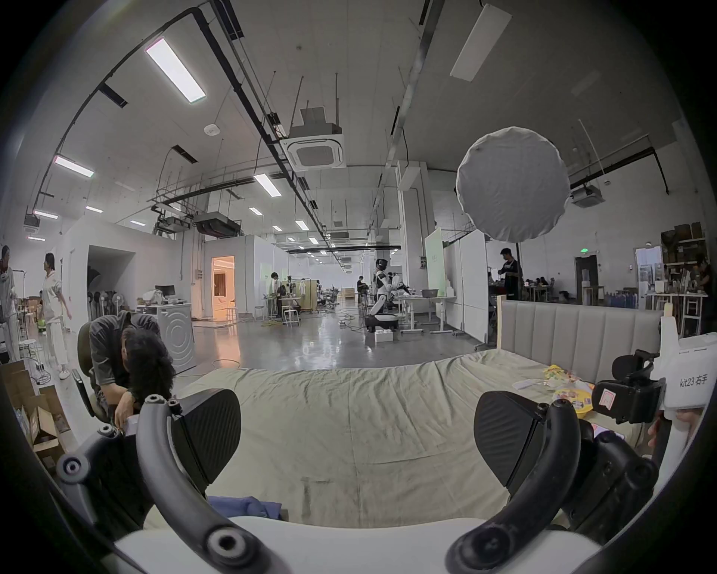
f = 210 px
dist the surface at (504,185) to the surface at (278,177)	478 centimetres.
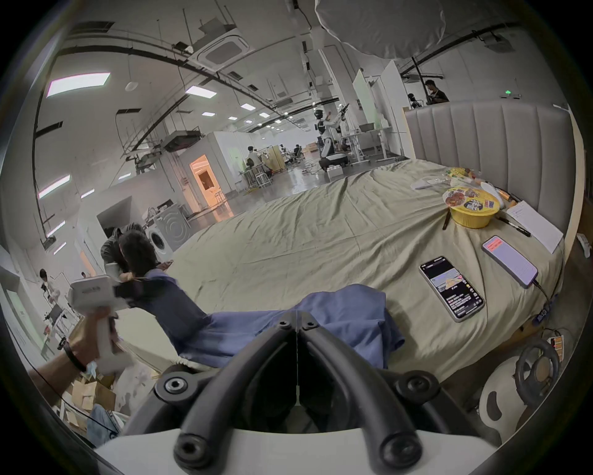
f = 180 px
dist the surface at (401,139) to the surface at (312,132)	465 centimetres.
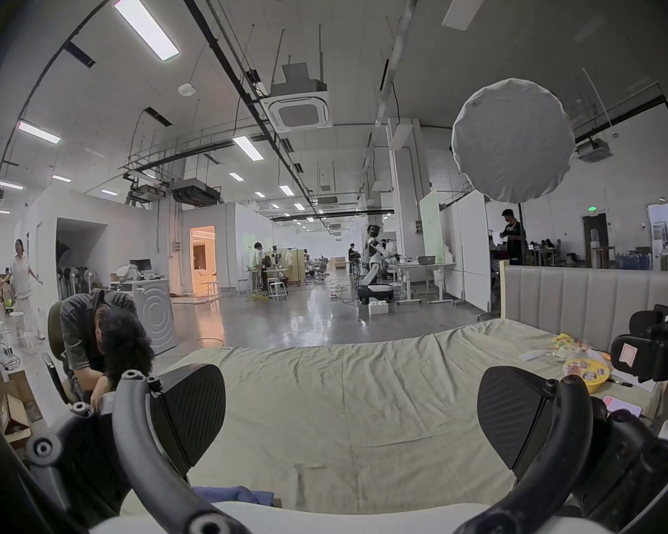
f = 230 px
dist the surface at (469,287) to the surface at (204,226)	761 centimetres.
